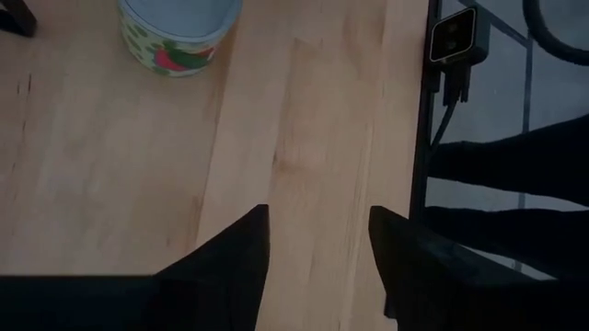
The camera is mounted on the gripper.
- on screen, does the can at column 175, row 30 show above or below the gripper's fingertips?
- Above
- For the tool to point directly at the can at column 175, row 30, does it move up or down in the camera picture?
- Up
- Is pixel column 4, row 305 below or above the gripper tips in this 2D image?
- Below
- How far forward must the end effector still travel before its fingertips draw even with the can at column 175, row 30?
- 7.3 cm
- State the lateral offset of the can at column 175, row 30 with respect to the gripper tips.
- Left 7.4 cm
